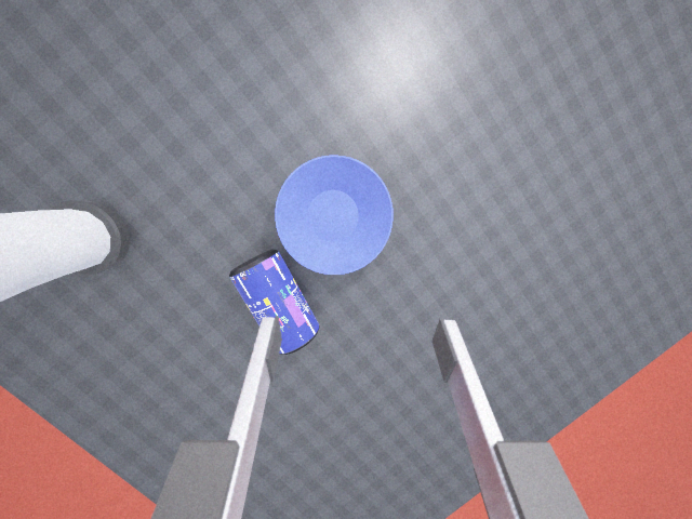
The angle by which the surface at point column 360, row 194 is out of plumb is 49 deg.
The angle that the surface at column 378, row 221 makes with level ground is 44 deg.
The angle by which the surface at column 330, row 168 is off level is 44 deg.
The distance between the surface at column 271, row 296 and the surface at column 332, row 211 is 5 in.
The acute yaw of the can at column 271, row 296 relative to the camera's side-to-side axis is 64 deg.
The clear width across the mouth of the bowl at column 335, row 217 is 6 in.
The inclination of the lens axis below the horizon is 77 deg.
